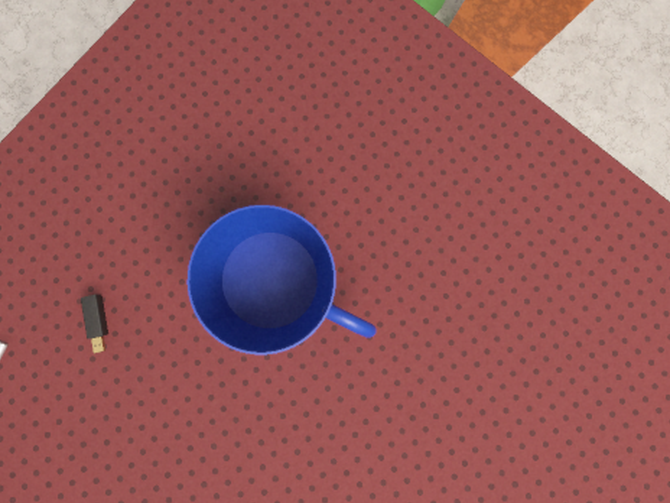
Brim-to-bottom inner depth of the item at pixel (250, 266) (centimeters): 10.2
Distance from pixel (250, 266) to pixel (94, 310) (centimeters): 13.0
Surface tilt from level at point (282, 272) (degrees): 0
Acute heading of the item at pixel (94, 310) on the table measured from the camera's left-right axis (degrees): 77
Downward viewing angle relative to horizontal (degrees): 83
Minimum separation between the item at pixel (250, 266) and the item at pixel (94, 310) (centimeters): 9.8
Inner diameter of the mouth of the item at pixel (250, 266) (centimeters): 8.8
